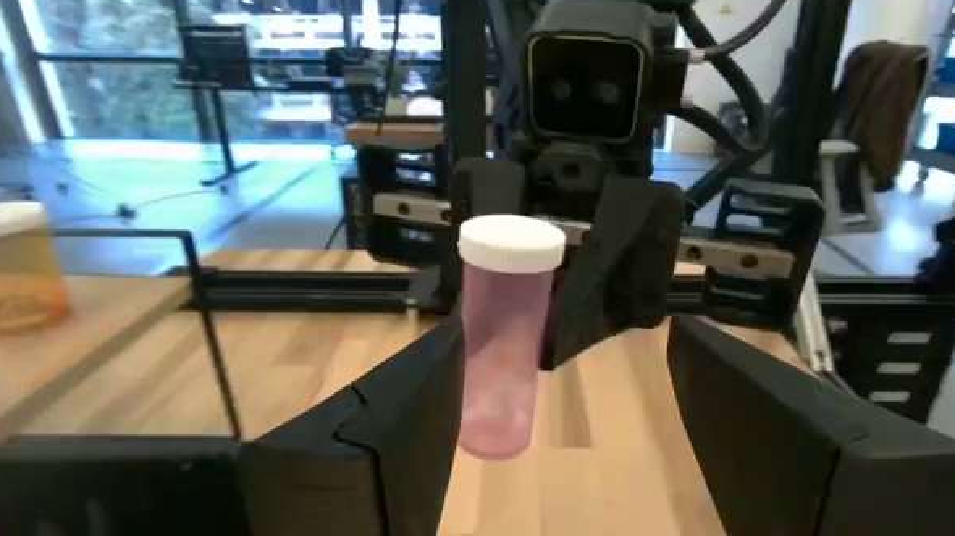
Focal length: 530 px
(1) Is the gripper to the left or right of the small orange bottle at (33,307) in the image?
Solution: right
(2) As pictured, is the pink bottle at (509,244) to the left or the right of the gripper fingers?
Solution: left
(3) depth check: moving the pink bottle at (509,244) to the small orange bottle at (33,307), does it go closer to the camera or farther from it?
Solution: farther
